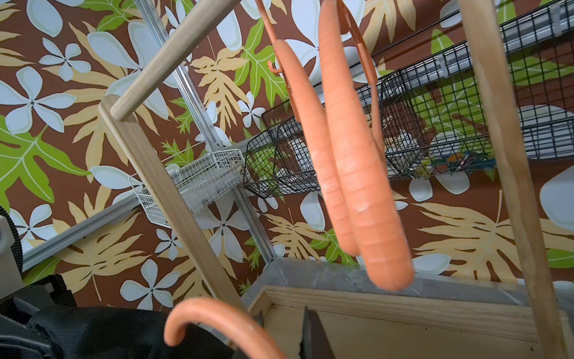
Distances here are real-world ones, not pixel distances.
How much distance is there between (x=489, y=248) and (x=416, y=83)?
1.067 feet

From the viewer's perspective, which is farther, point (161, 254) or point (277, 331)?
point (161, 254)

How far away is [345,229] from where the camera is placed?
112 millimetres

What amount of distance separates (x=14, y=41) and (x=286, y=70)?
748 millimetres

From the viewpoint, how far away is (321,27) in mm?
126

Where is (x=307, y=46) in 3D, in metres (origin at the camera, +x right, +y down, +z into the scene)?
(0.040, -0.248, 0.524)

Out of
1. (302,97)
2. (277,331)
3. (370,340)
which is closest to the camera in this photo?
(302,97)

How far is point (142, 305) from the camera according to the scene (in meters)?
0.661

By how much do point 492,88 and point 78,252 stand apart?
0.770 metres

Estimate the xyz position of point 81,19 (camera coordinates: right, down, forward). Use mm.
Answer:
(-529, -383, 639)

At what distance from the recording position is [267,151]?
2.399ft

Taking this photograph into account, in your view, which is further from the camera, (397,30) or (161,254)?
(161,254)

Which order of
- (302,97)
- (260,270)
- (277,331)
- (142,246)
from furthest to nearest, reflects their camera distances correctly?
(260,270) > (142,246) > (277,331) > (302,97)

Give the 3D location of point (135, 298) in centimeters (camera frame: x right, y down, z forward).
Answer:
(-39.5, 28.9, 65.1)

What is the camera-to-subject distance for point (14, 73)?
0.534 metres

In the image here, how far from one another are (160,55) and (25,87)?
0.466 meters

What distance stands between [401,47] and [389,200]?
428mm

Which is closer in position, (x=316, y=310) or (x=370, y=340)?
(x=370, y=340)

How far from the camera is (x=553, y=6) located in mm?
307

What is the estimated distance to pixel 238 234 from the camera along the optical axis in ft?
2.970

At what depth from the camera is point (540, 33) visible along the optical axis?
31.9 cm

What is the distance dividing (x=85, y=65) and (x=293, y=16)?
540mm

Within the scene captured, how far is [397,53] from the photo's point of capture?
0.438 metres
